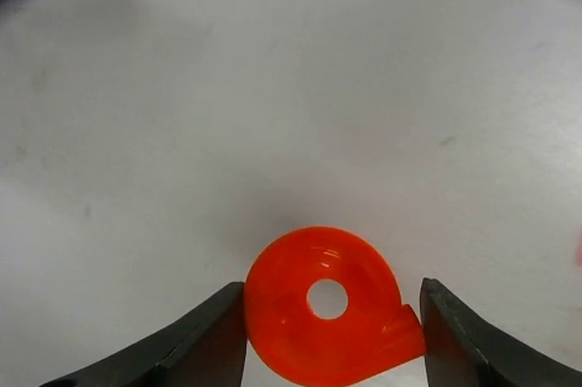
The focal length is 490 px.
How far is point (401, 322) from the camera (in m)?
0.13
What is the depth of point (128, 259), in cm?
22.1
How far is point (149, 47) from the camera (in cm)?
21.0
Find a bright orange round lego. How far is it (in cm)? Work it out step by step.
Position in the image: (321, 354)
Endpoints: (292, 231), (355, 382)
Span in the image = √((355 - 292)² + (382 - 231)²) = 164 px
Actual span ≈ 4.5 cm
Depth = focal length × actual span / span in the image = 490 × 4.5 / 164 = 13.4 cm
